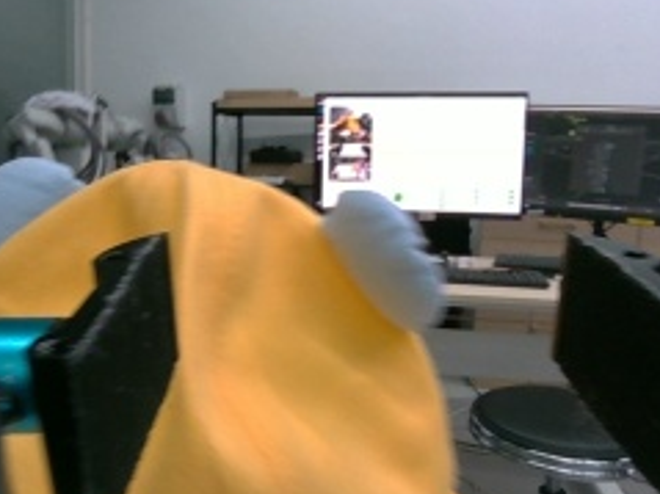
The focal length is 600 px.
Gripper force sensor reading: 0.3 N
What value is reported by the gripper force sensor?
The gripper force sensor reports a value of 0.3 N.
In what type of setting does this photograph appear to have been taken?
An indoor office or laboratory workspace
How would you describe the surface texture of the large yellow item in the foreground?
Soft, plain fabric with gentle creases
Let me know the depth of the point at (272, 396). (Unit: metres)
Roughly 0.15 m
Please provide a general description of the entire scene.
A large, soft yellow item with pale grey-blue rounded parts fills much of the foreground, near the black jaws of a gripper. Behind it are two monitors and a keyboard on a desk, a round black stool, and a dark-framed shelf against a pale wall.
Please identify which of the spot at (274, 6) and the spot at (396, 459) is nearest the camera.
The spot at (396, 459)
